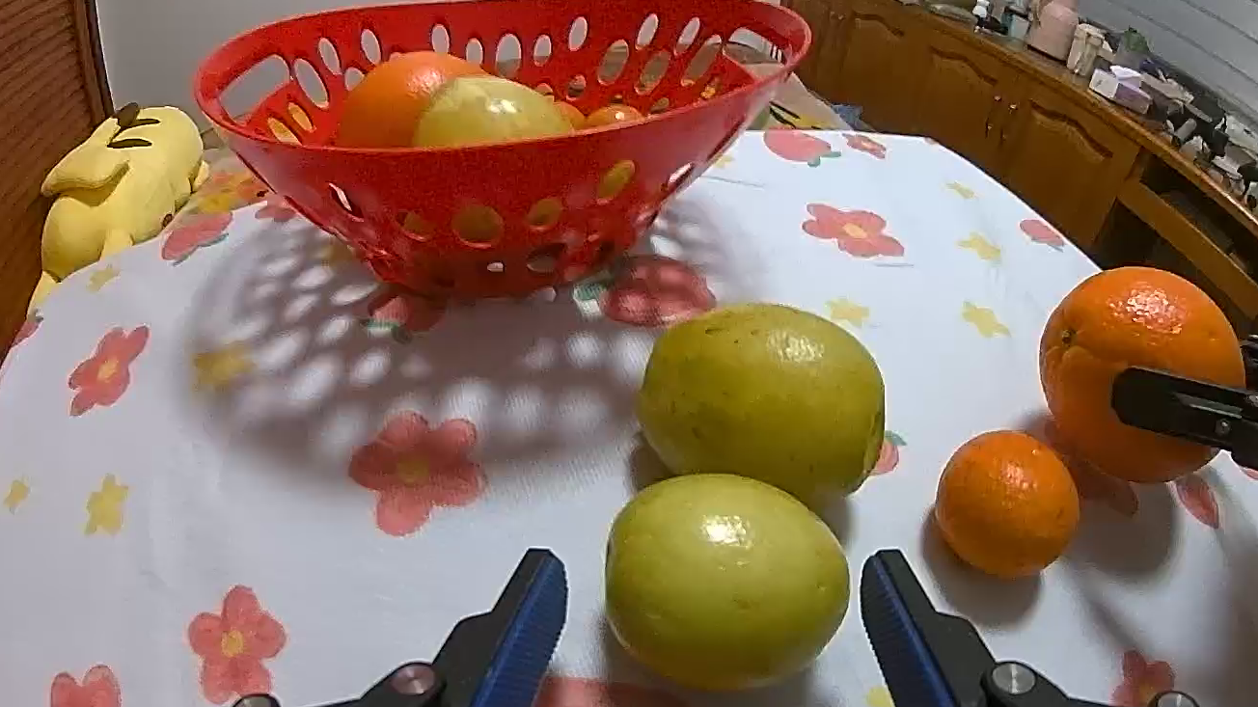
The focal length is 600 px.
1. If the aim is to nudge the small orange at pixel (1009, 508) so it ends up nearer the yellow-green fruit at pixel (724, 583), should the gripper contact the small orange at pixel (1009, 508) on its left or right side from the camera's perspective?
right
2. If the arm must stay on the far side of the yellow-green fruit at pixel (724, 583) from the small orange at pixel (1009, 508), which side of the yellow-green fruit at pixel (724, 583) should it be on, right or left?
left
